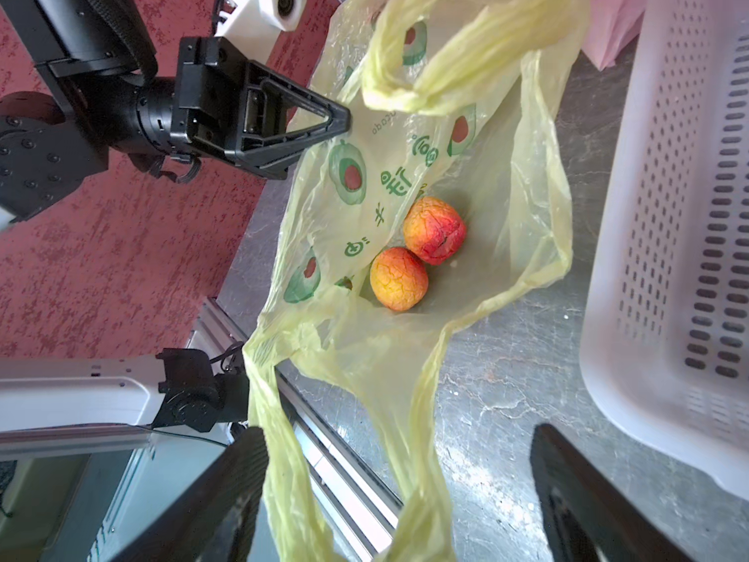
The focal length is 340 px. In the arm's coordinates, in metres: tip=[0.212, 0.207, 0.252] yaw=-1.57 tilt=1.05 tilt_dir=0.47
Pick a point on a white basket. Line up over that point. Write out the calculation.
White basket: pixel (729, 340)
Where the gripper would land: (580, 429)
Offset right in the picture: about 0.103 m
Offset up in the picture: about 0.054 m
Picture right, in the arm's axes = (cos(yaw), sin(yaw)) = (cos(-1.57), sin(-1.57)) = (0.001, -1.000)
Picture up, in the arm's axes = (-sin(yaw), cos(yaw)) = (1.000, 0.001)
Move = offset right * picture right + offset up * picture up = 0.103 * (0.001, -1.000) + 0.054 * (1.000, 0.001) = (0.054, -0.103) m
Goal = tip + move = (0.212, 0.207) + (0.054, -0.103) = (0.266, 0.104) m
Distance to move = sqrt(0.054^2 + (-0.103)^2) = 0.116 m
Lined up before the move (within 0.02 m)? 0.116 >= 0.02, so no
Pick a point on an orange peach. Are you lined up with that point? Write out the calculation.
Orange peach: pixel (396, 276)
Where the gripper would land: (580, 429)
Offset right in the picture: about -0.137 m
Offset up in the picture: about 0.134 m
Picture right, in the arm's axes = (cos(yaw), sin(yaw)) = (cos(-1.57), sin(-1.57)) = (0.001, -1.000)
Picture up, in the arm's axes = (-sin(yaw), cos(yaw)) = (1.000, 0.001)
Move = offset right * picture right + offset up * picture up = -0.137 * (0.001, -1.000) + 0.134 * (1.000, 0.001) = (0.134, 0.137) m
Goal = tip + move = (0.212, 0.207) + (0.134, 0.137) = (0.346, 0.344) m
Distance to move = sqrt(0.134^2 + 0.137^2) = 0.192 m
Lined up (within 0.02 m)? 0.192 >= 0.02, so no
